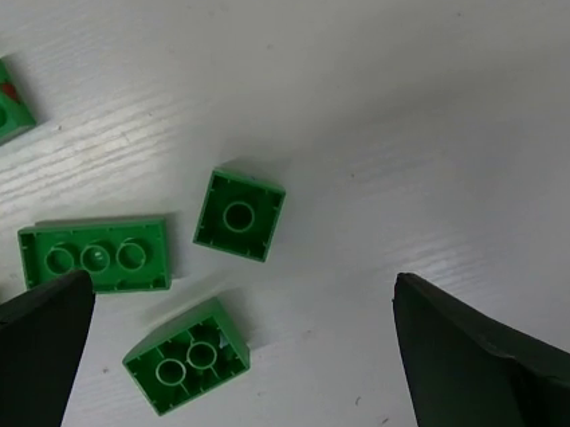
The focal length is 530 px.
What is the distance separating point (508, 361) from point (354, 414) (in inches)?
7.64

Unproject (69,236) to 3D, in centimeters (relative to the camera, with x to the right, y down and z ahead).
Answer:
(-9.6, 1.0, 22.9)

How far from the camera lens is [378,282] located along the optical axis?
25.0 centimetres

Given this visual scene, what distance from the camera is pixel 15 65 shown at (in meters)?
0.220

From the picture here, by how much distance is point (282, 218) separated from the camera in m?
0.241

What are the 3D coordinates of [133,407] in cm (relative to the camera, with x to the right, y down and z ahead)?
(-7.5, 9.6, 25.5)

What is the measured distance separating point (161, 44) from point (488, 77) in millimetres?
143

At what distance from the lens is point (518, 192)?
246 millimetres

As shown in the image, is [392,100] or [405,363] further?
[392,100]

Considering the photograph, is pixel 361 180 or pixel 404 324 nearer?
pixel 404 324

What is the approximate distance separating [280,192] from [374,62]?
7.1 cm

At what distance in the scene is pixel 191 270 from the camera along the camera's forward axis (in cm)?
24.3

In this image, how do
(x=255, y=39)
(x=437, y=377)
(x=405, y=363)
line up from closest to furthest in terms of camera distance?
(x=437, y=377) < (x=405, y=363) < (x=255, y=39)

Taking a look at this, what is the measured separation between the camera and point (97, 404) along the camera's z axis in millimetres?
253

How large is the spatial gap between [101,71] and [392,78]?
0.126 metres

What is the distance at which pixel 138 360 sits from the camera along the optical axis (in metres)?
0.229

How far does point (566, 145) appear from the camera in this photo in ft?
0.797

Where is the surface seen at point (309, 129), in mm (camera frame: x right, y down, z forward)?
(10, -37, 234)

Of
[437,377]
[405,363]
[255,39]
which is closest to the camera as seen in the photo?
[437,377]

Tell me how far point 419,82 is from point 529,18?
0.054 m

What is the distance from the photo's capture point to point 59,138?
0.745 ft

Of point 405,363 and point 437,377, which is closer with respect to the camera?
point 437,377

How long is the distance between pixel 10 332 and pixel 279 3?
173 millimetres
